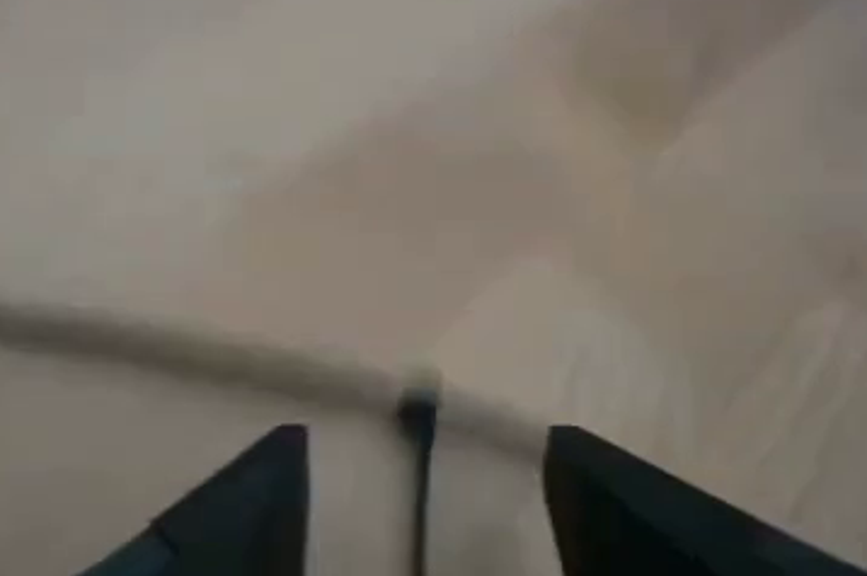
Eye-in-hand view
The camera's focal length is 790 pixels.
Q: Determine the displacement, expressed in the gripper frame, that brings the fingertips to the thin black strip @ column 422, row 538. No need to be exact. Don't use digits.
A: left: one millimetre / down: fourteen millimetres / forward: two millimetres
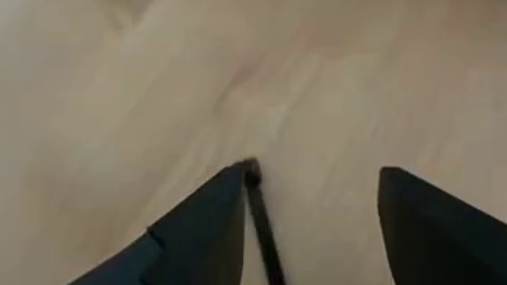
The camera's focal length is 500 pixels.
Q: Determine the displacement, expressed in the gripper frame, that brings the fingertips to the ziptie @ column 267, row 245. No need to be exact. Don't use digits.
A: left: eleven millimetres / down: thirty-two millimetres / forward: twenty-four millimetres
